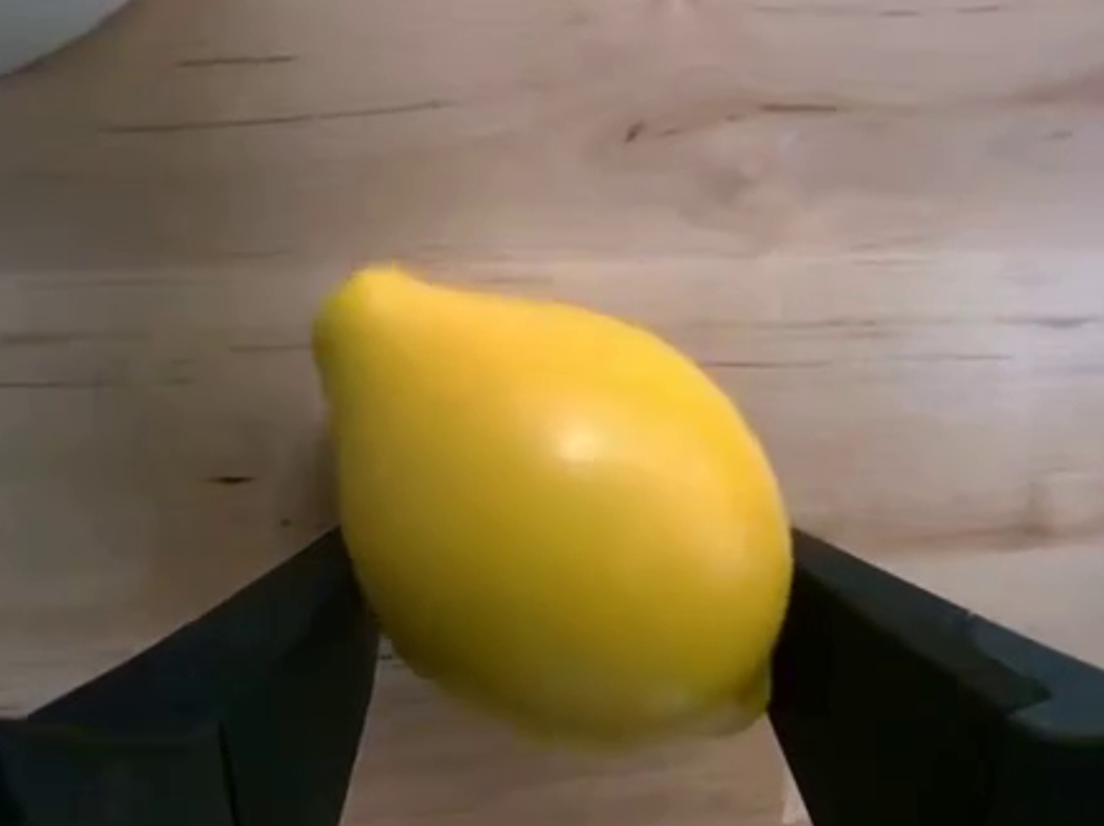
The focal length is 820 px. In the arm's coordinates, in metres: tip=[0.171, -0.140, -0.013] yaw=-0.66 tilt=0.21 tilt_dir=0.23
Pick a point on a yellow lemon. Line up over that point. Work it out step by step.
Yellow lemon: at (549, 508)
Going straight down, the gripper lands at: (568, 549)
Gap right in the picture ≈ -0.009 m
Gap up in the picture ≈ 0.017 m
Picture right, in the arm's axes = (cos(yaw), sin(yaw)) = (cos(-0.66), sin(-0.66)) = (0.790, -0.613)
Picture up, in the arm's axes = (-sin(yaw), cos(yaw)) = (0.613, 0.790)
Move = gap right × picture right + gap up × picture up = -0.009 × (0.790, -0.613) + 0.017 × (0.613, 0.790) = (0.003, 0.019) m
New position = tip + move = (0.171, -0.140) + (0.003, 0.019) = (0.174, -0.121) m
Distance to move = √(0.003² + 0.019²) = 0.019 m
Lined up before moving (within 0.02 m)? 0.019 < 0.02, so yes
